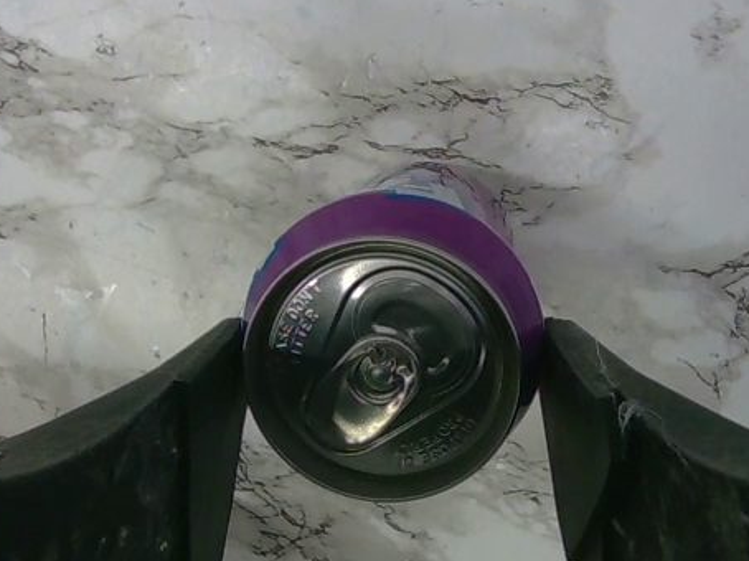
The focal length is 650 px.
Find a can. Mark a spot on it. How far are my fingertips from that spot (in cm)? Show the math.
Where the fingertips would meet: at (397, 330), depth ≈ 14.9 cm
Can: at (393, 309), depth ≈ 12.0 cm
Ahead = object depth - fingertip depth = 12.0 - 14.9 = -2.9 cm
Right of the fingertips ≈ 0.1 cm
Down from the fingertips ≈ -0.7 cm
Total distance = √(ahead² + right² + down²) = √((-2.9)² + 0.1² + (-0.7)²) = 3.0 cm
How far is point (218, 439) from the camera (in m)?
0.117
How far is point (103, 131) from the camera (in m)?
0.235
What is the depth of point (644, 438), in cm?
8.3
